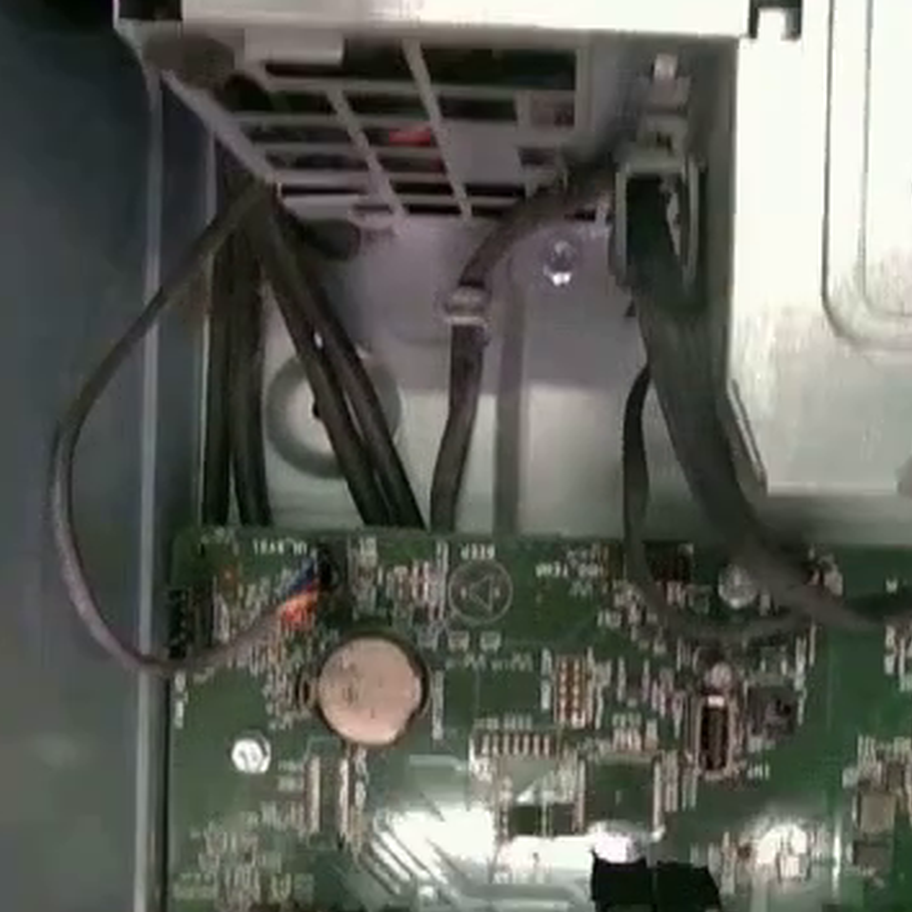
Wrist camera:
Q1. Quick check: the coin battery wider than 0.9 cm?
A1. yes

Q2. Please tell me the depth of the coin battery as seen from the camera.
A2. approximately 19.5 cm

